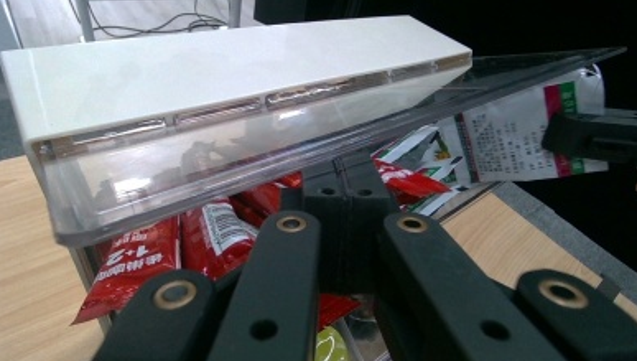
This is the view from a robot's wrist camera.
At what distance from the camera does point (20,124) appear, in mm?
117 mm.

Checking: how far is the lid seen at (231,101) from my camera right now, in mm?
156 mm.

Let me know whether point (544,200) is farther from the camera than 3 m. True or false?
False.

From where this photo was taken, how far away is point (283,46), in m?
0.202 m.

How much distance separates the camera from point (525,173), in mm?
222 mm.

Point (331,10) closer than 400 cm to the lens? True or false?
True.

